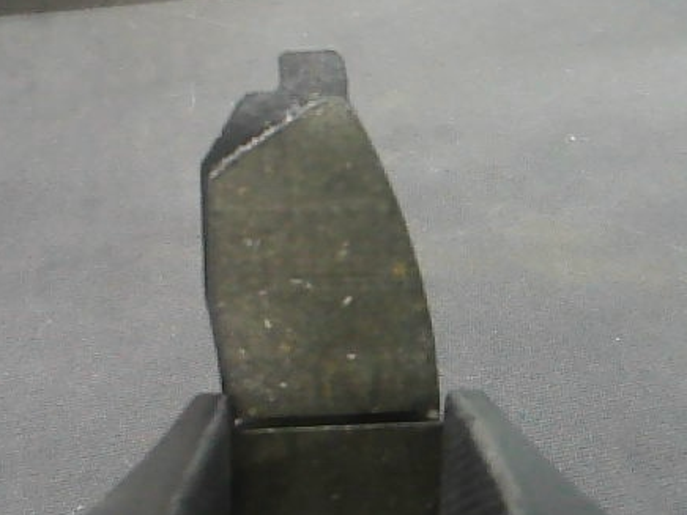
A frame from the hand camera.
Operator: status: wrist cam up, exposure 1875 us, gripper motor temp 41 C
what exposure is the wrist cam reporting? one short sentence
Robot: The wrist cam exposure is 1875 us.
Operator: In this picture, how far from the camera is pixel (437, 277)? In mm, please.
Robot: ~511 mm
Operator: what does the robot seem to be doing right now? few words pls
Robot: gripping or picking up a part
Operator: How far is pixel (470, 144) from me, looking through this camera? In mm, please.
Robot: ~641 mm
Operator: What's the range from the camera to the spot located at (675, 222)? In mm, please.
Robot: ~544 mm
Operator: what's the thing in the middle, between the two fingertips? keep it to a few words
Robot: looks like a brake pad
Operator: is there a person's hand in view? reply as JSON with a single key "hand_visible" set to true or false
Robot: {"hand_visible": false}
